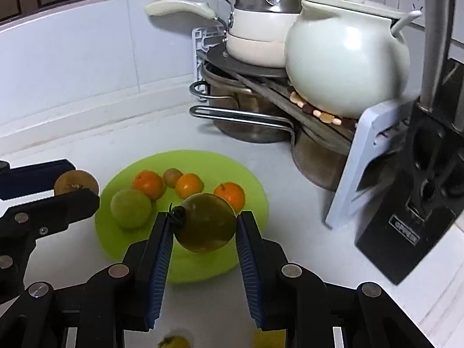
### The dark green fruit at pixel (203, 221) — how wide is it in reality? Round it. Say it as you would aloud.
three centimetres

